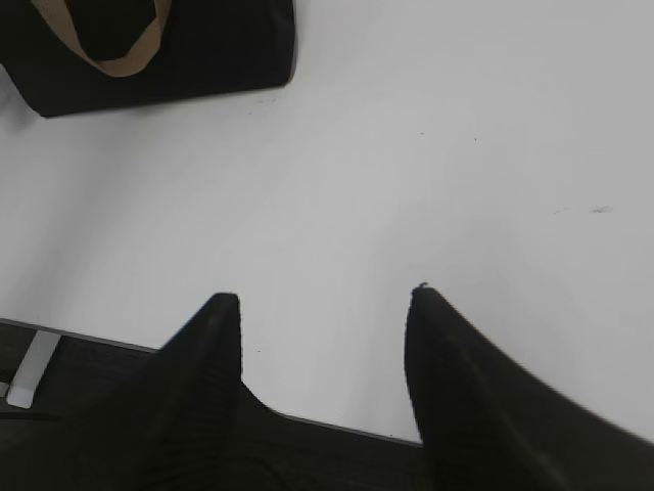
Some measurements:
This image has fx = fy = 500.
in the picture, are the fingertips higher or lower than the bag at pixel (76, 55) lower
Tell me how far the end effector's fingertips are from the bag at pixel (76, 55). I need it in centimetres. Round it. 41 cm
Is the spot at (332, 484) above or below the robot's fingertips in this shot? below
